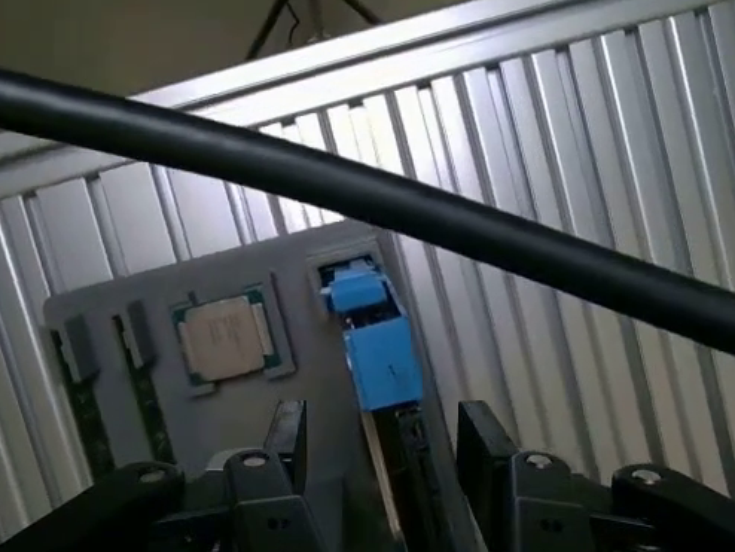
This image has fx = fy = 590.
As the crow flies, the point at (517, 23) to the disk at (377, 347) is 24.0 centimetres.
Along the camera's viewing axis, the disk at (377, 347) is 17.8 centimetres out.
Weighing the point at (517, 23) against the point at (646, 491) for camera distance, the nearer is the point at (646, 491).
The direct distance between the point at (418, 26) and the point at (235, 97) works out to 11.1 centimetres.
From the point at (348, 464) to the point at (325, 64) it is 23.0 centimetres.
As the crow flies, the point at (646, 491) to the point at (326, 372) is 24.7 centimetres.
